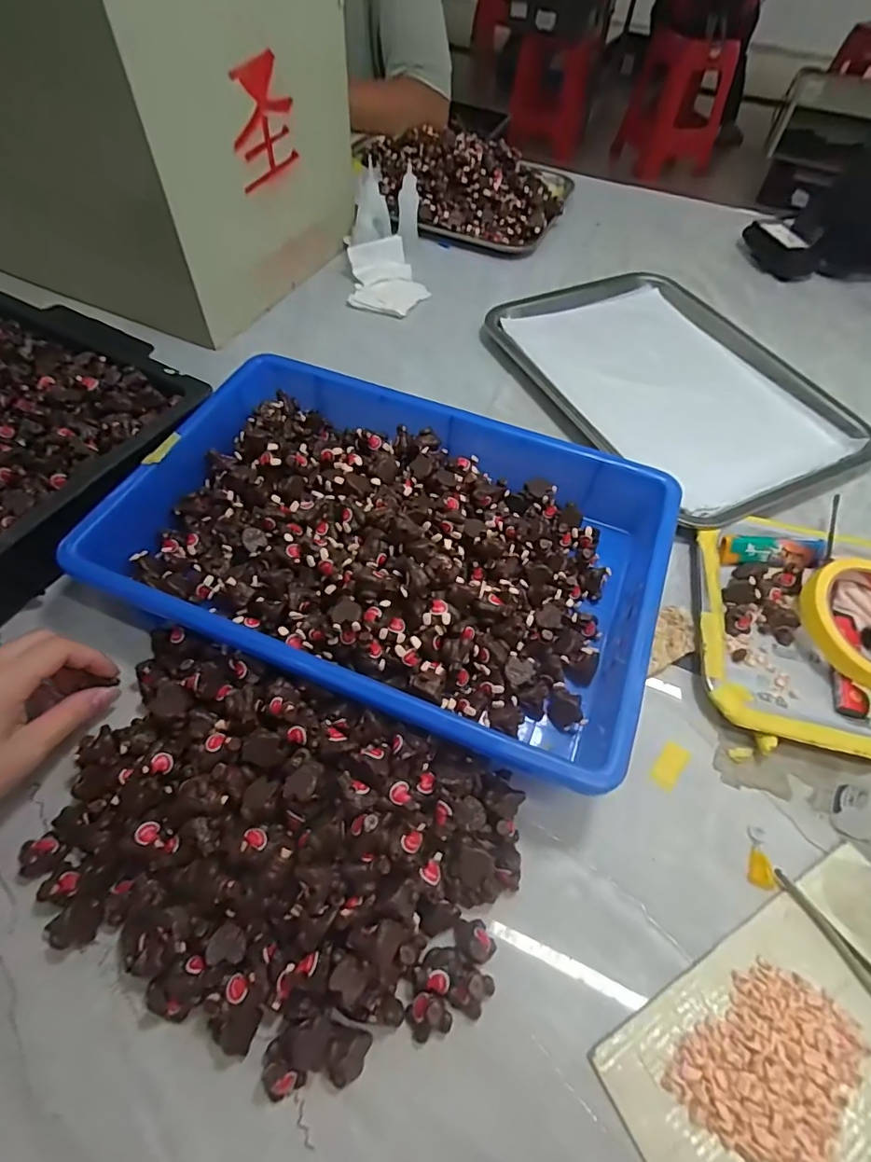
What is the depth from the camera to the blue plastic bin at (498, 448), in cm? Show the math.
Edges: (63, 541), (638, 725)
True size across the line of sight ≈ 45.2 cm
Apparent size = √((638 - 63)² + (725 - 541)²) = 604 px
Focal length ≈ 520 px
Depth = focal length × true size / apparent size = 520 × 45.2 / 604 = 38.9 cm
